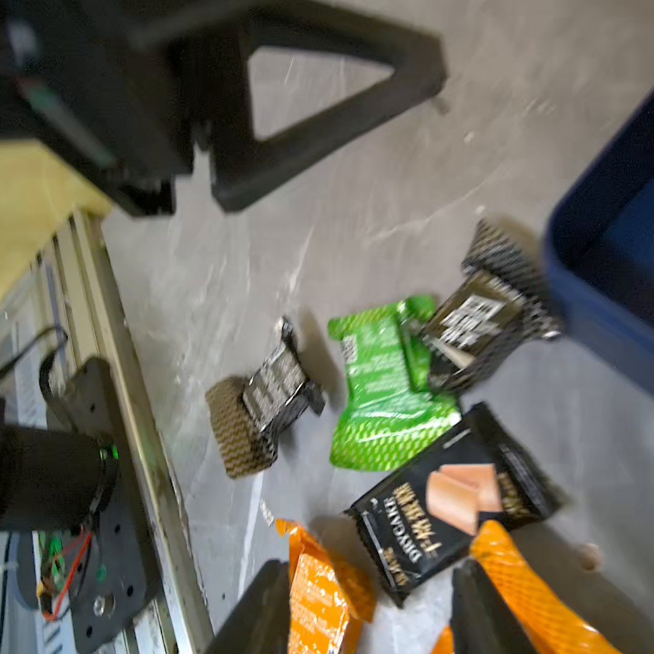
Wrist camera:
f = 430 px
**What is the fingertip distance to the black cookie packet at column 474, row 477?**
10.1 cm

**What is the fingertip distance to the orange packet at column 330, row 588?**
11.2 cm

